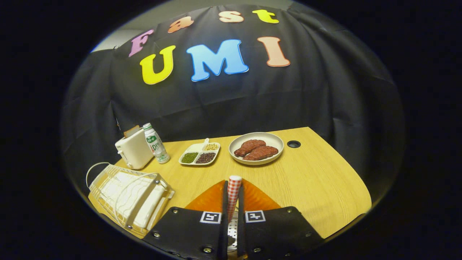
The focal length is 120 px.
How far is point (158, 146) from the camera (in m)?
0.404
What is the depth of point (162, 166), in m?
0.412
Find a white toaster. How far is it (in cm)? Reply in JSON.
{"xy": [135, 157], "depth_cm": 36.0}
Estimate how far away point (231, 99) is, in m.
0.664
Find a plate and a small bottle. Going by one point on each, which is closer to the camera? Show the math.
Plate: pixel (271, 139), depth ≈ 46.7 cm
Small bottle: pixel (153, 139), depth ≈ 38.4 cm
Comparison: 38.4 < 46.7
Closer: small bottle
